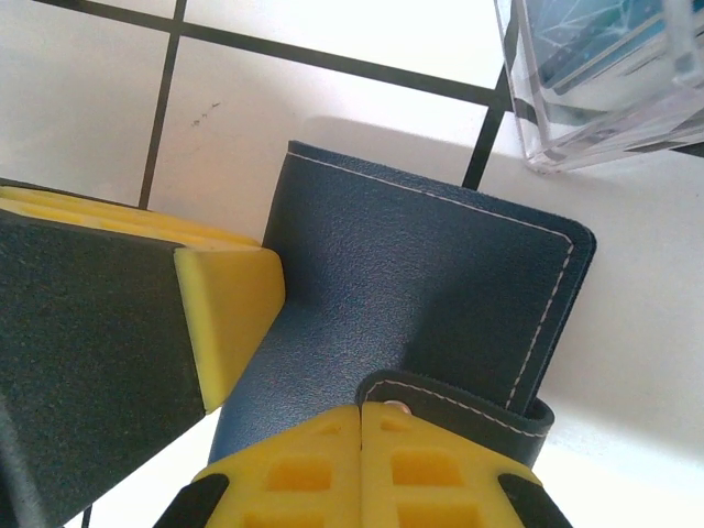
(1) Which of pixel 499,297 and pixel 534,486 is the camera farther from?
Solution: pixel 499,297
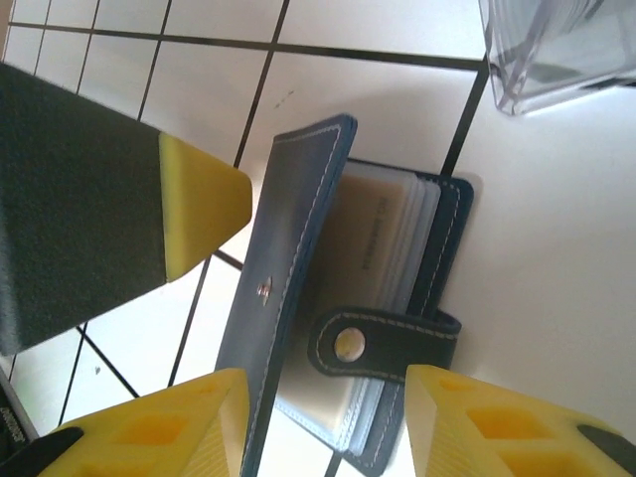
(2) Which of the shiny metal snap located at 348,345 and pixel 119,236 is the camera farther from?
Solution: shiny metal snap located at 348,345
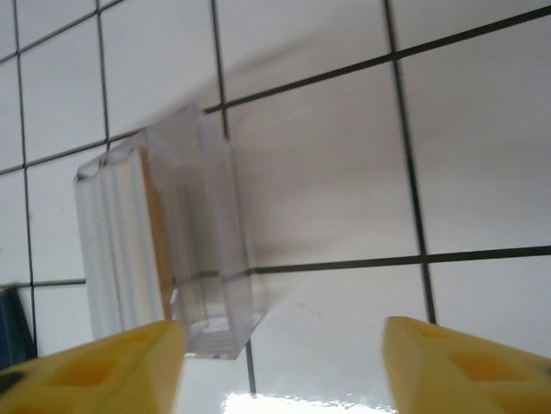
(3) Which of pixel 110,46 and pixel 301,24 is the camera farther from?
Solution: pixel 110,46
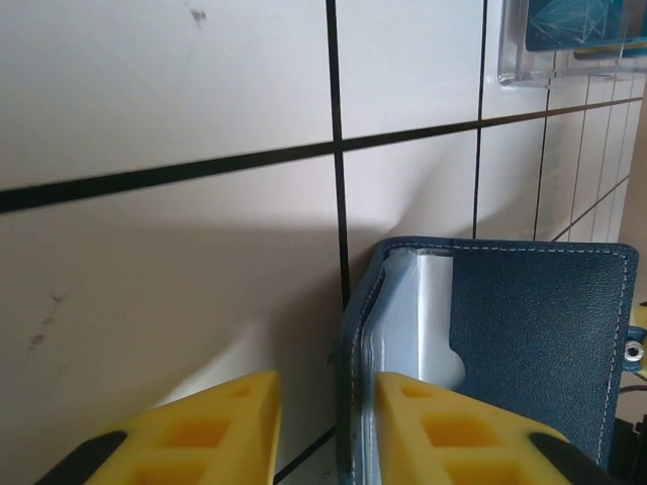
(4) Which of the greyish inner pocket located at 420,323 and pixel 547,121 is the camera farther from?
Solution: pixel 547,121
